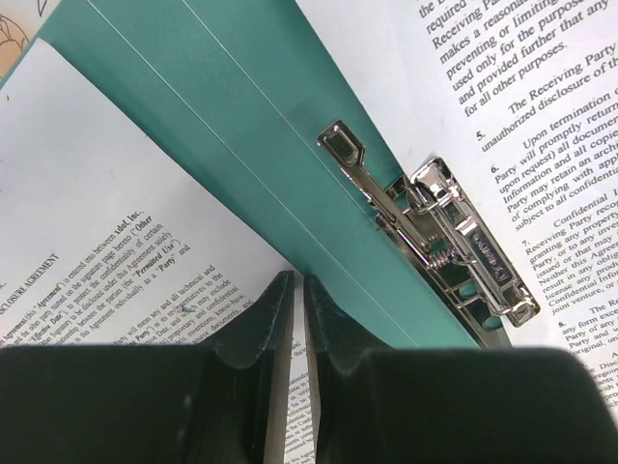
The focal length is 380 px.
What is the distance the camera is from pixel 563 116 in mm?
116

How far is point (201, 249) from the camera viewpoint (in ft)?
0.472

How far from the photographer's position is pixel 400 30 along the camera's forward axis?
0.350 ft

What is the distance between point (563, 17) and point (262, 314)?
0.380 feet

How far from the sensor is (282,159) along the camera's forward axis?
127 mm

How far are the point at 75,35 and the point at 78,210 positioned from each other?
2.31 inches

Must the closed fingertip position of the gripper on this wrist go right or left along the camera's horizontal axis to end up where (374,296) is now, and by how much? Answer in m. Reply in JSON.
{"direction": "right", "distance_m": 0.031}

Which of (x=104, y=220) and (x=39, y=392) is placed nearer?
(x=39, y=392)

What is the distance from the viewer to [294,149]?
125 mm

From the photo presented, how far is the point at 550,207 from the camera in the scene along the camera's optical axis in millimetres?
132

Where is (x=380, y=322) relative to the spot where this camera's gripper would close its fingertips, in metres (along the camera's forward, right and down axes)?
(0.010, 0.035, 0.018)

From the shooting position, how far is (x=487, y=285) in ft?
0.456

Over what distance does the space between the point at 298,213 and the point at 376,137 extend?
0.037 meters

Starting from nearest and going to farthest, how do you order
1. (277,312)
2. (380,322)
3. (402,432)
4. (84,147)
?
(402,432)
(277,312)
(84,147)
(380,322)

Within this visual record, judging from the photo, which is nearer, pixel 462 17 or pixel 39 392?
pixel 39 392

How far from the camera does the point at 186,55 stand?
0.111 meters

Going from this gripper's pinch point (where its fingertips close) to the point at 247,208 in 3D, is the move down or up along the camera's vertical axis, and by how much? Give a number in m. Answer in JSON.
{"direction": "up", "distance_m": 0.028}

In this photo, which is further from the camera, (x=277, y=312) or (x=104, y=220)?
(x=104, y=220)

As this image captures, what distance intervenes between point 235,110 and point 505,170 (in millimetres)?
91

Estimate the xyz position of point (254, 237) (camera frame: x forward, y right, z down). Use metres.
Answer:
(0.141, -0.017, 0.001)

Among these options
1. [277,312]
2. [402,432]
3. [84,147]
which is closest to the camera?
[402,432]

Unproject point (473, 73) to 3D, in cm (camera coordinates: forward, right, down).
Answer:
(11.1, 5.1, -4.8)

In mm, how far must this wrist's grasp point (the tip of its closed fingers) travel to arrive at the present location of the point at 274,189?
39

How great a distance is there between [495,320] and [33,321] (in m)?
0.196

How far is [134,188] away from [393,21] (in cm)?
9.9

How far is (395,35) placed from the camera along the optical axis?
107mm

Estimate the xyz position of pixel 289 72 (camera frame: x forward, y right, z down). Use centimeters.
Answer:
(11.3, -0.4, -4.9)
